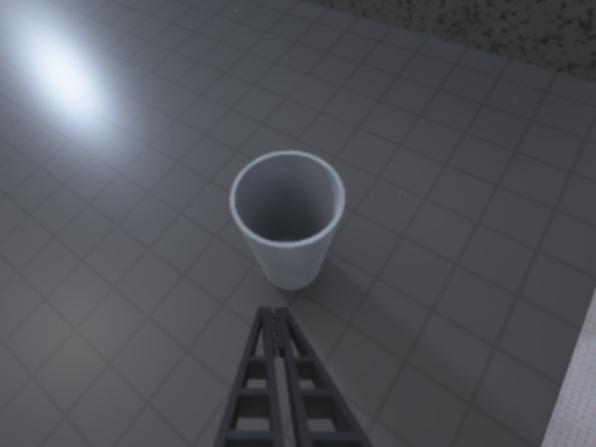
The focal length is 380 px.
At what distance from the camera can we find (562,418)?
1047 millimetres

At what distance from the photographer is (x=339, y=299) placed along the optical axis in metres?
0.323

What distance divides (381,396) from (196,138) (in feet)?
0.999

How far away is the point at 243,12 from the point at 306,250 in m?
0.438

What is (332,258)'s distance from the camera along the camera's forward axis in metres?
0.340

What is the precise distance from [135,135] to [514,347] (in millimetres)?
410

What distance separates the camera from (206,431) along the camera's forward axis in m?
0.276

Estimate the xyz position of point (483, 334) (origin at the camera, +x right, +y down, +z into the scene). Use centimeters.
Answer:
(13.5, 8.2, 31.2)

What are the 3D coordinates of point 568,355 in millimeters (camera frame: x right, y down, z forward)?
(188, 92, 306)

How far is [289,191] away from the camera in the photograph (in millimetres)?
292

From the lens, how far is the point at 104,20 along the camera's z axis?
527 mm

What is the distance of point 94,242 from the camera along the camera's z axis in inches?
13.66

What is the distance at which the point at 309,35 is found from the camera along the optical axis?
49.1 cm

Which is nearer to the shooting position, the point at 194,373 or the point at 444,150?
the point at 194,373

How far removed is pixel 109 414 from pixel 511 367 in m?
0.299

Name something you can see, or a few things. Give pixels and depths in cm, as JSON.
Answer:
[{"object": "cup", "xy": [288, 214], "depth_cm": 31.8}]
